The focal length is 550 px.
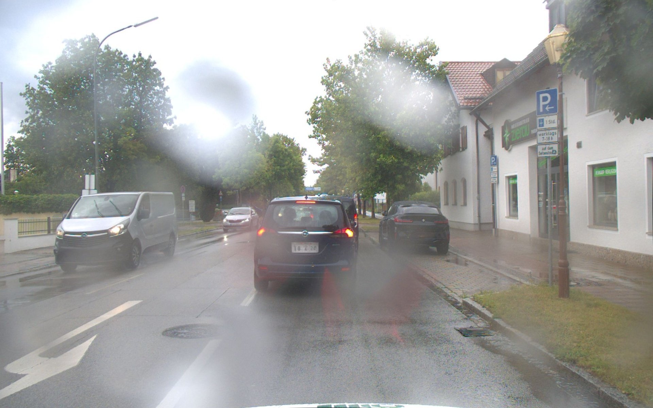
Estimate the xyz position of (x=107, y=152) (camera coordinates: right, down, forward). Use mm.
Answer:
(-12395, -2554, 30307)

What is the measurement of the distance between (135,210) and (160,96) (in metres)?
19.9

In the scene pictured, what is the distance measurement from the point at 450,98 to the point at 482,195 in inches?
310

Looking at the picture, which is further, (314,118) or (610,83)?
(314,118)

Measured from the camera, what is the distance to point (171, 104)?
3444 centimetres

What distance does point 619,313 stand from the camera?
7.36 m

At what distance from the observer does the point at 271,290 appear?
914 cm

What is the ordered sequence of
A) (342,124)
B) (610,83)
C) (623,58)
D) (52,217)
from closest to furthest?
(623,58) → (610,83) → (52,217) → (342,124)

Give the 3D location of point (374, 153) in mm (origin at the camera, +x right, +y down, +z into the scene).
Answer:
(2249, -2389, 29093)

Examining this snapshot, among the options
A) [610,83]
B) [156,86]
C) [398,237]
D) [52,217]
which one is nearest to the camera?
[610,83]

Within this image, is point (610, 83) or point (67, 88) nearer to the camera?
point (610, 83)

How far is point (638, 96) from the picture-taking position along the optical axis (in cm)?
549

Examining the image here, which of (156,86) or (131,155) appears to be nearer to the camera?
(131,155)

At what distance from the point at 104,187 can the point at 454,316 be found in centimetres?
2754

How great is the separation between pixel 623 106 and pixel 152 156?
30.3 metres

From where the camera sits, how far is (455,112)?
30967mm

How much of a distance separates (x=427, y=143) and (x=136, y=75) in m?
18.1

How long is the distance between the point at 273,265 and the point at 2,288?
18.5ft

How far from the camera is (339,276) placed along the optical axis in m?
8.87

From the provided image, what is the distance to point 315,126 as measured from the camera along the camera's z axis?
35.7 meters

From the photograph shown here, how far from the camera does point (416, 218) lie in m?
17.0

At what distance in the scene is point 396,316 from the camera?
7.64 meters

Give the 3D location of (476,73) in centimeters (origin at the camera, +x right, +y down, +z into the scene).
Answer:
(260, -218, 990)
